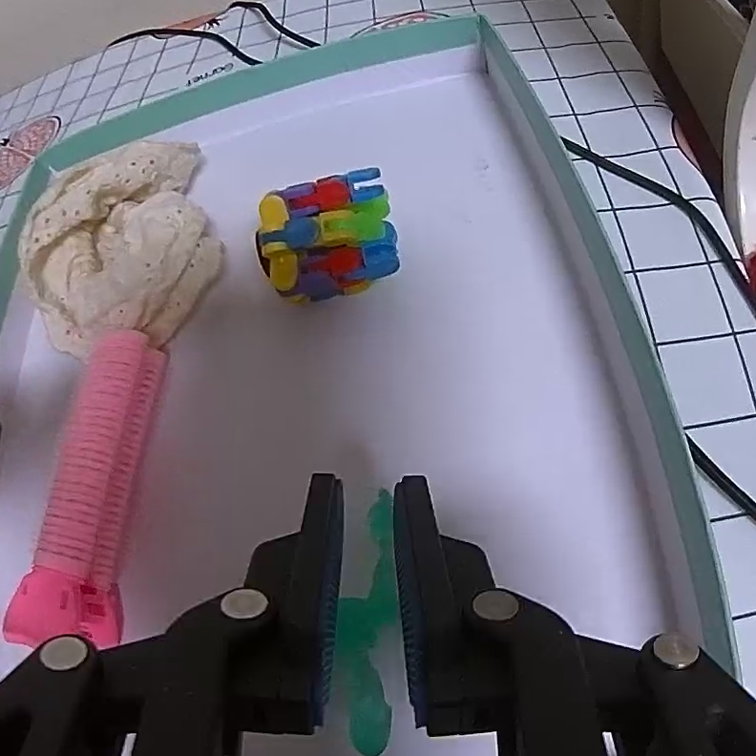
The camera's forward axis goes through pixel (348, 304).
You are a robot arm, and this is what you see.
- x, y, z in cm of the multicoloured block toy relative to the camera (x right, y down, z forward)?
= -1.0, -2.9, 17.5
